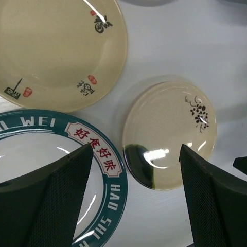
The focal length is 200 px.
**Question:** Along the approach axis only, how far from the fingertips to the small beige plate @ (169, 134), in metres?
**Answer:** 0.092 metres.

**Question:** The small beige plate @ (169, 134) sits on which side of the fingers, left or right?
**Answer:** Right, as far as I can tell.

